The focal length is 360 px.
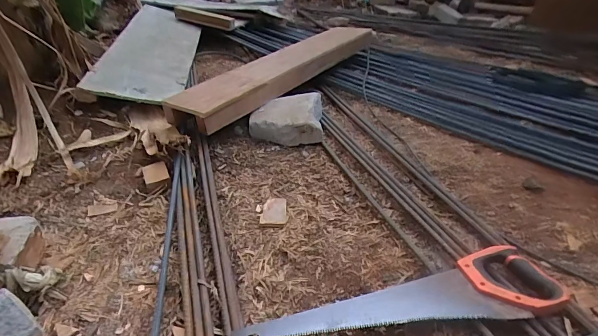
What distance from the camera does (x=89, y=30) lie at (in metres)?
1.404

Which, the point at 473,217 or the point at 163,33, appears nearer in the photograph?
the point at 473,217

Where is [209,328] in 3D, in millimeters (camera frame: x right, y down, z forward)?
(-132, 237, 537)

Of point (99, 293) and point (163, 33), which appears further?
point (163, 33)

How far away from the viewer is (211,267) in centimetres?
65.7

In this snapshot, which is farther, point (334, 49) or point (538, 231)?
point (334, 49)

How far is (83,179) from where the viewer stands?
2.834ft

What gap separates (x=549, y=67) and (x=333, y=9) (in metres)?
1.535

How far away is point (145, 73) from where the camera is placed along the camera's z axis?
117.5cm

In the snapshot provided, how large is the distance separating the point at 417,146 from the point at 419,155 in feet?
0.197

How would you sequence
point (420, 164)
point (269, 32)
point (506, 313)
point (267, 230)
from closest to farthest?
point (506, 313) → point (267, 230) → point (420, 164) → point (269, 32)

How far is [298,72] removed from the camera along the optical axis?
4.226ft

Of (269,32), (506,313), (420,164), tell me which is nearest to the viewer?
(506,313)

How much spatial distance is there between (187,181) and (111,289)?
277 mm

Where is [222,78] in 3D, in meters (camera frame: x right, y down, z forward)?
(-0.224, -0.263, 1.066)

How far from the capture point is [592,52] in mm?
1799

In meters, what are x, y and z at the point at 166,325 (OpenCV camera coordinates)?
(-0.208, 0.248, 0.574)

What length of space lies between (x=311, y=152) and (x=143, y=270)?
1.720 feet

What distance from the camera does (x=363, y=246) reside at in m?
0.729

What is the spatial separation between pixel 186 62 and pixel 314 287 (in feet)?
3.405

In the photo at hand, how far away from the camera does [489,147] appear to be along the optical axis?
106.1 cm

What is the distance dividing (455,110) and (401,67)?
12.59 inches

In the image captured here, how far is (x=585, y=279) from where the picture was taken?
667mm
